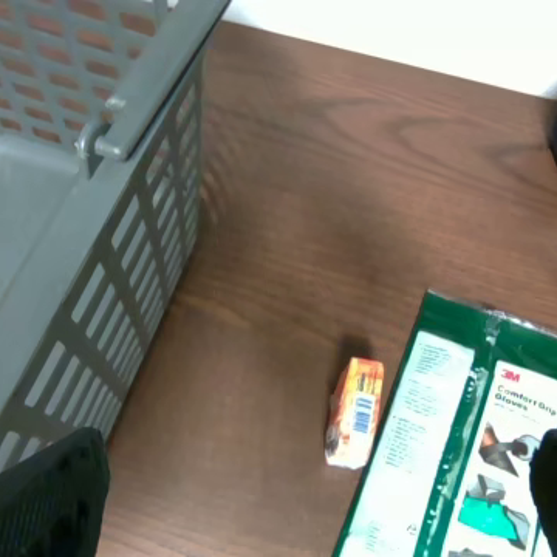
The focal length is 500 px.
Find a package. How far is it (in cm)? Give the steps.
Location: (355, 403)
Edge pixels: (346, 466), (362, 359)
Apparent size = sqrt((362 - 346)^2 + (466 - 359)^2) = 108 px
True size: about 7.7 cm
Depth = focal length * true size / apparent size = 500 * 7.7 / 108 = 35.6 cm
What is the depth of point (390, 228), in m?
0.487
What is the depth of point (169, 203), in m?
0.292
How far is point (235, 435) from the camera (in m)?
0.396
